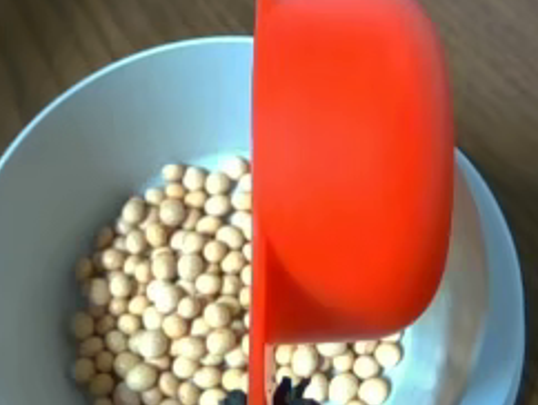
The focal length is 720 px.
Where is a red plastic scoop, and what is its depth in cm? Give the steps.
Position in the image: (354, 143)
Edges: (255, 217), (450, 220)
Apparent size = sqrt((450 - 255)^2 + (220 - 217)^2) = 195 px
Real size ≈ 2.7 cm
Distance = focal length * real size / apparent size = 720 * 2.7 / 195 = 10.0 cm
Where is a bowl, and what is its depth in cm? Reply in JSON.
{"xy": [156, 112], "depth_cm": 19.8}
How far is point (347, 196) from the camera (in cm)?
9.6
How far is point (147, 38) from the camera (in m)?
0.29
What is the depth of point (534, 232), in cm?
24.4
